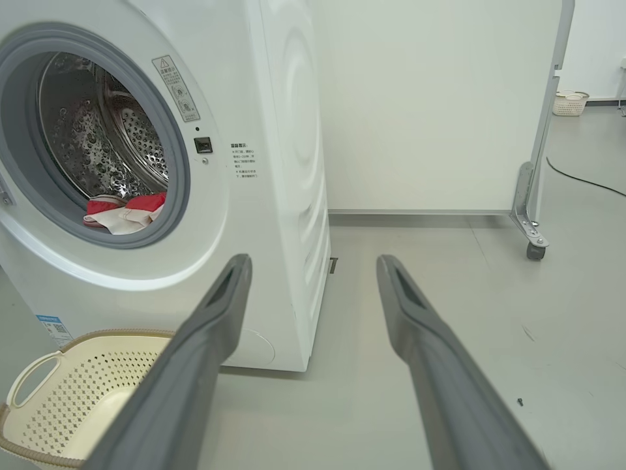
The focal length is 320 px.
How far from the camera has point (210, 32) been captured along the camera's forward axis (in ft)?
1.174

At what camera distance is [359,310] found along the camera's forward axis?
79.7cm

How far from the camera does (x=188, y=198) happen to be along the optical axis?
474 mm

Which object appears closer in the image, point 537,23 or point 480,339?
point 480,339

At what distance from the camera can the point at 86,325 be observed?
629 millimetres

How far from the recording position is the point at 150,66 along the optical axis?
39.4 centimetres

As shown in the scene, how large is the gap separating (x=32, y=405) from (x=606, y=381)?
100.7 centimetres

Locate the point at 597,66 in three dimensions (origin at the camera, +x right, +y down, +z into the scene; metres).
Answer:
(2.237, -1.329, 2.601)

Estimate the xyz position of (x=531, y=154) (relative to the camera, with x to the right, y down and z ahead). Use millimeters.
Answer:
(618, -230, 947)

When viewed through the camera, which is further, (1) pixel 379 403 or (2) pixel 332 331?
(2) pixel 332 331

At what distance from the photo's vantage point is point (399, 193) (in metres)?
1.056

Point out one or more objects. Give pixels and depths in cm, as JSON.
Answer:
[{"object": "small basket", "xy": [570, 102], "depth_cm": 241.6}]

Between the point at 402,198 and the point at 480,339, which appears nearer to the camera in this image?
the point at 480,339

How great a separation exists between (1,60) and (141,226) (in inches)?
11.35

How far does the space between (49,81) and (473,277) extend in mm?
1006

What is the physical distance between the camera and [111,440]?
5.1 cm

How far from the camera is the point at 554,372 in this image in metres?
0.601

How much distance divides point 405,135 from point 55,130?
0.844m
